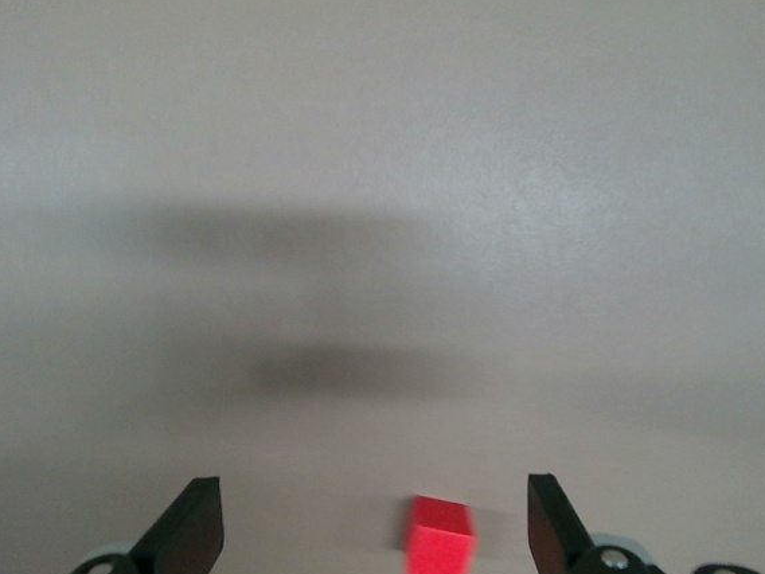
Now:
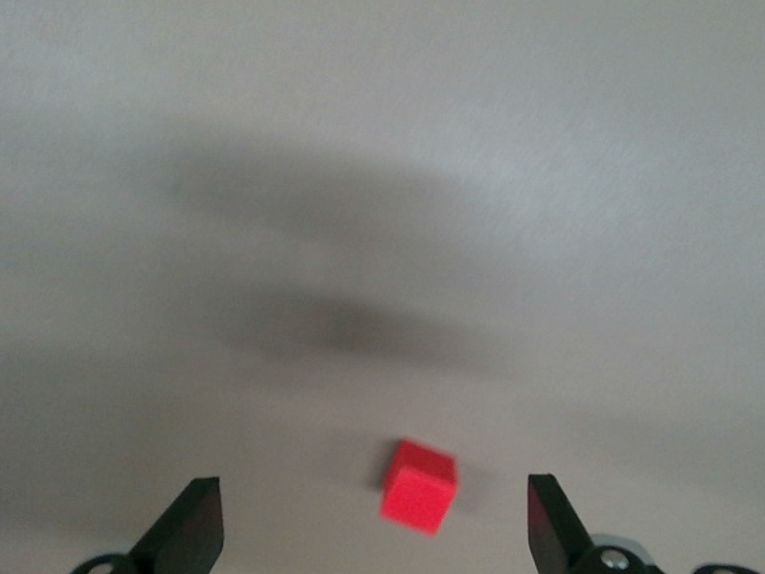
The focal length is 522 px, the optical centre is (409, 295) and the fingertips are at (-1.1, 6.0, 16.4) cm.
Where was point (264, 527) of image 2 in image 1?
out of view
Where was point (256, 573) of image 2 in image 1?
out of view
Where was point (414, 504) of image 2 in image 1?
[436, 558]
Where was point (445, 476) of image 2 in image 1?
[461, 524]
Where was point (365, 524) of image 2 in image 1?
out of view
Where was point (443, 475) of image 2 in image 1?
[458, 523]
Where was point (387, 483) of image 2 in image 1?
[406, 541]
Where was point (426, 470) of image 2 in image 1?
[442, 522]
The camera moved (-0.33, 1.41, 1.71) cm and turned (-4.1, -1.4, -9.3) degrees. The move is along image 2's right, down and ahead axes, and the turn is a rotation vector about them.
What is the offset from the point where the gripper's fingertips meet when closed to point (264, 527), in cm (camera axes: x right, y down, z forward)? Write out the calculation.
Same point in image 1: out of view, so can't triangulate
Depth: about 33.0 cm
Right of the camera: about -9.3 cm
Down from the camera: about 14.8 cm
From the fingertips = (right, down, depth) - fingertips = (-9.3, 14.8, 33.0) - (-1.1, 6.0, 16.4) = (-8.2, 8.8, 16.6) cm
Between the fingers? no
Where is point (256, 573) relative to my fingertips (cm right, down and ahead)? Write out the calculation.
Same point in image 1: out of view, so can't triangulate
Depth: about 33.9 cm
Right of the camera: about -10.1 cm
Down from the camera: about 18.3 cm
From the fingertips = (right, down, depth) - fingertips = (-10.1, 18.3, 33.9) - (-1.1, 6.0, 16.4) = (-9.0, 12.3, 17.5) cm
Between the fingers? no
